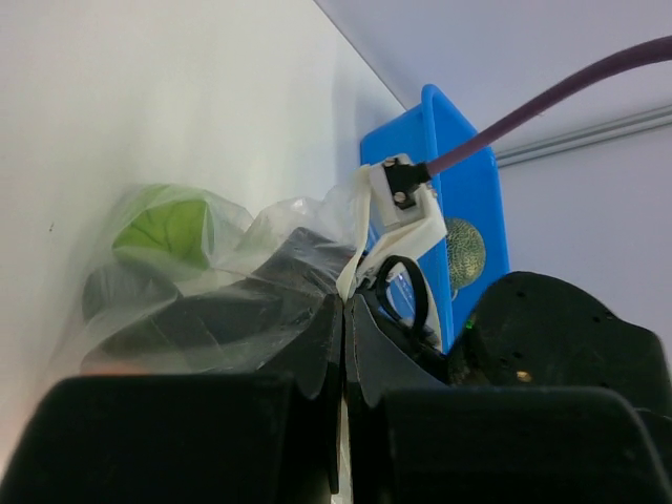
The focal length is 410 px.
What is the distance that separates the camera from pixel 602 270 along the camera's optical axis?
77.2cm

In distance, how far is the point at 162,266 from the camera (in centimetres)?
29.3

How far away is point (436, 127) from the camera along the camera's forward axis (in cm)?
61.6

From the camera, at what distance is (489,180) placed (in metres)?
0.74

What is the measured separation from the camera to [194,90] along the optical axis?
1.241 ft

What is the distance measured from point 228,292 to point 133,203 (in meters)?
0.15

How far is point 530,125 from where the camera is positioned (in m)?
0.84

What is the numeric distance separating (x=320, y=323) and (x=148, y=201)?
0.25m

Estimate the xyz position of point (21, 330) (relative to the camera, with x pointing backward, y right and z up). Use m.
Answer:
(-0.246, -0.194, -0.047)

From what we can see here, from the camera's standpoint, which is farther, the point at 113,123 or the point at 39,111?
the point at 113,123

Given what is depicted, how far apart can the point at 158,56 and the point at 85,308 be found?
0.727 feet

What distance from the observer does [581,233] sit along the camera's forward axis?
2.654ft

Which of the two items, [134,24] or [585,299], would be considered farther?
[134,24]

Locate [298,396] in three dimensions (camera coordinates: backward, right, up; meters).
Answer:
(-0.041, -0.004, -0.014)

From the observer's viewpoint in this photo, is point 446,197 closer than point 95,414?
No

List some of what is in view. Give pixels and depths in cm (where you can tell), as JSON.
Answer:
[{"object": "melon", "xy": [465, 251], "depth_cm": 58.7}, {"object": "green apple", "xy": [158, 226], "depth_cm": 29.7}, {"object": "clear film", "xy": [242, 273]}]

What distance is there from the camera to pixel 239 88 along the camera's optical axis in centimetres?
42.6

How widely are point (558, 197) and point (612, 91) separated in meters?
0.22
